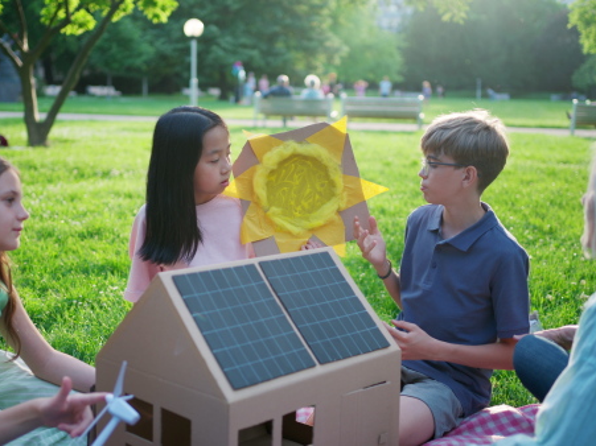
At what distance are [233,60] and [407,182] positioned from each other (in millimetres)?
31360

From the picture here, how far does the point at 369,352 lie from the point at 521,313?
33.7 inches

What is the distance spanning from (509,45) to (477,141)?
61980 mm

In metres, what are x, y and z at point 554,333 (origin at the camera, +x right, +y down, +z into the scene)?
(0.88, 0.38, 2.69)

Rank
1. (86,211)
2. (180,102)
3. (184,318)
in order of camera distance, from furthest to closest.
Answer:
(180,102) > (86,211) > (184,318)

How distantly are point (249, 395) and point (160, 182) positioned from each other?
1366mm

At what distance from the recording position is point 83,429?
198 centimetres

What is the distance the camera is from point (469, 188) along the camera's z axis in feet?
10.1

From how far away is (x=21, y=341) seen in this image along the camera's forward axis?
2.85m

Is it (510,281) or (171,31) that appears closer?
(510,281)

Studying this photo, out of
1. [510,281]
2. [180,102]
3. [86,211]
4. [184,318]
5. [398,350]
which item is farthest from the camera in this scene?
[180,102]

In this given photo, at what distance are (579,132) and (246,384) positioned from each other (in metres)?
17.9

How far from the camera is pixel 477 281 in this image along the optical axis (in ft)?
9.70

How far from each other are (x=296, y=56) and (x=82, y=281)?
3763cm

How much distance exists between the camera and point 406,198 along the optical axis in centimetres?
828

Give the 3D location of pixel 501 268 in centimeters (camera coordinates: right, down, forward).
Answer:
(76, 17, 292)

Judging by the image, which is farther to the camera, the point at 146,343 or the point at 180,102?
the point at 180,102

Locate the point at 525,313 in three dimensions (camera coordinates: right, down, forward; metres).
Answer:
(0.84, 0.34, 2.90)

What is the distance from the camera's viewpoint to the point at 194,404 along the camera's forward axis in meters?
1.96

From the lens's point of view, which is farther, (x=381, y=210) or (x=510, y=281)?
(x=381, y=210)

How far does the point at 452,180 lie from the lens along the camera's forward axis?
10.0 ft

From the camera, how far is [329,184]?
10.3ft

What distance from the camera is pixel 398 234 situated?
6.56m
